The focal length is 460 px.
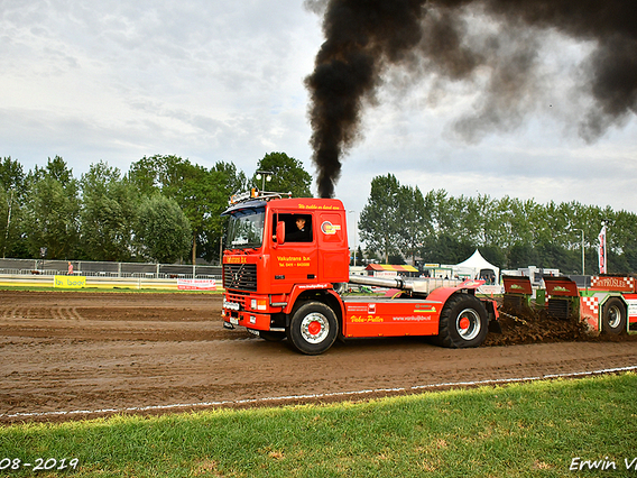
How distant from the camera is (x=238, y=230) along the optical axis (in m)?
9.86

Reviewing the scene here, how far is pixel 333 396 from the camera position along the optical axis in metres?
6.31

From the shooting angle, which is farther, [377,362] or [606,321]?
[606,321]

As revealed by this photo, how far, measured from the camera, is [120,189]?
1846 inches

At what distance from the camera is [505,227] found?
75154 mm

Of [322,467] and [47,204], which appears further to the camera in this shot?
[47,204]

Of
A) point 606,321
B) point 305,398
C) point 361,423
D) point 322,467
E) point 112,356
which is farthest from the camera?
point 606,321

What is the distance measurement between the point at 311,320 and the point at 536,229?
7441 cm

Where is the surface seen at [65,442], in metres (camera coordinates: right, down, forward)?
(-2.37, 1.91, 4.27)

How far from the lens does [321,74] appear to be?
1521 cm

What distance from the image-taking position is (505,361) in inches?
353

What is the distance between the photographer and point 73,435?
4457 millimetres

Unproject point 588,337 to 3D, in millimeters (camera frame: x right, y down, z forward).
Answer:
(6884, 2505, 11698)

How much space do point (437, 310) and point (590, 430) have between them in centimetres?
537

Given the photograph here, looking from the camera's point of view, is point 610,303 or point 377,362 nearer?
point 377,362

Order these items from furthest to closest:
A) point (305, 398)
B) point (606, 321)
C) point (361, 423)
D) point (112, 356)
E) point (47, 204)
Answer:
1. point (47, 204)
2. point (606, 321)
3. point (112, 356)
4. point (305, 398)
5. point (361, 423)

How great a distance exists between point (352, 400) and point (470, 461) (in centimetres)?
227

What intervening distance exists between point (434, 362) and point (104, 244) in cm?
4361

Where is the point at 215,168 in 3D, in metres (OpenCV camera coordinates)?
(-15.89, -10.85, 70.67)

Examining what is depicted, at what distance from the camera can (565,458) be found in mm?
4222

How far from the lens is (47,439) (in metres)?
4.35

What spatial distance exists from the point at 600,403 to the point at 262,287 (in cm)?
561

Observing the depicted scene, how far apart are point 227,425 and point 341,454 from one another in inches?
52.4
